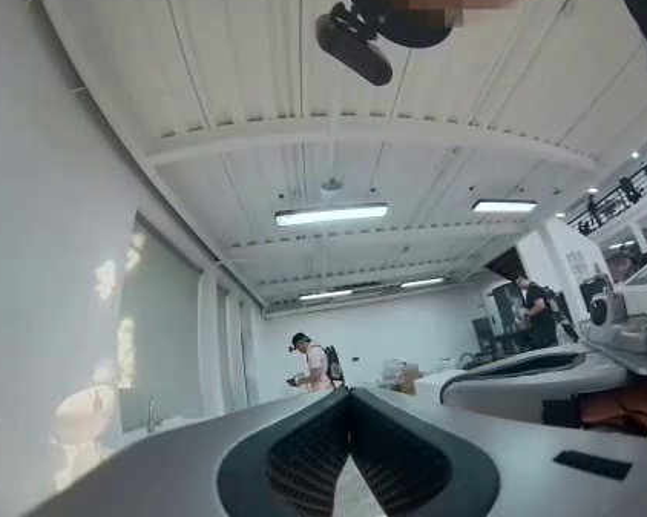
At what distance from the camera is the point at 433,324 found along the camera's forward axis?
4.834 meters

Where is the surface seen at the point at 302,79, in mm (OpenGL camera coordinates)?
(-168, 1284, -1448)

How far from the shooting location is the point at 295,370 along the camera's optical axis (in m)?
4.667

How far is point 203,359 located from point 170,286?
109.6 cm

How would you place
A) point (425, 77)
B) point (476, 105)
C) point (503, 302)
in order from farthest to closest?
1. point (503, 302)
2. point (476, 105)
3. point (425, 77)

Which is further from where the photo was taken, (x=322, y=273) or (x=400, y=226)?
(x=322, y=273)

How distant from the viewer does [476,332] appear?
468.0 centimetres

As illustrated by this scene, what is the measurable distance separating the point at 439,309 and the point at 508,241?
85.83 inches

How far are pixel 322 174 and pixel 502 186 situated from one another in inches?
101.40

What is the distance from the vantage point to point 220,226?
9.471ft

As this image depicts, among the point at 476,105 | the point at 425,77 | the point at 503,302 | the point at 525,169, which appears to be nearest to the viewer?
the point at 425,77

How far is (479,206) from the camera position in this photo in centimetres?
257.8

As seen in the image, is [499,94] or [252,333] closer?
[499,94]

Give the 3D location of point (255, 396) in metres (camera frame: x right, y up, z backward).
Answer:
(-1.380, -2.663, -3.986)

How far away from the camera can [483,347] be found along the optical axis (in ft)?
15.054

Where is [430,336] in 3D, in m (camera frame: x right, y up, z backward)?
(2.433, -1.781, -4.746)

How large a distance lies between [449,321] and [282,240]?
419.8 cm

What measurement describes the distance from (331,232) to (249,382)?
3288 mm

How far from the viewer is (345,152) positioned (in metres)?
2.131

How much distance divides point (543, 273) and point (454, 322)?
2258 millimetres

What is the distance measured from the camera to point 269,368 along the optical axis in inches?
183.44

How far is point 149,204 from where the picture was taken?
1.887 meters

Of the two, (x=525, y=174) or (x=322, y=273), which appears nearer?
(x=525, y=174)
